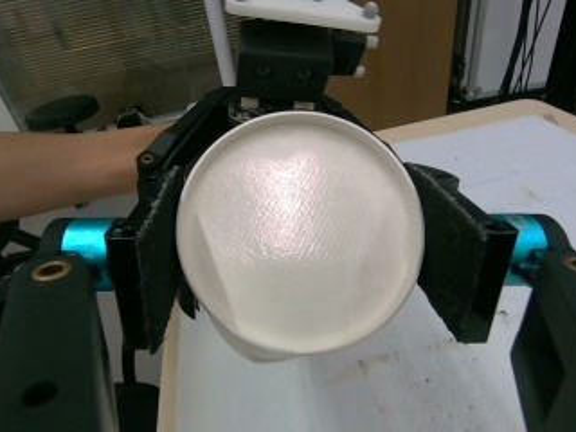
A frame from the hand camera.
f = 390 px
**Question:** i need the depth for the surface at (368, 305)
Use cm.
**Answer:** Maybe 9.2 centimeters.

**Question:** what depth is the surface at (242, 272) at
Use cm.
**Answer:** It's about 9.4 centimeters away.

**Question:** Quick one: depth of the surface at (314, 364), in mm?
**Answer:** It's 297 millimeters away.

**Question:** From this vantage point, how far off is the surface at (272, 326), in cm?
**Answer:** 9.0 centimeters or so.

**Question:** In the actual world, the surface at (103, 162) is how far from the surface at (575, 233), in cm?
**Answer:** Somewhere around 41.4 centimeters.

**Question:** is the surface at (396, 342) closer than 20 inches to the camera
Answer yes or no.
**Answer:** yes

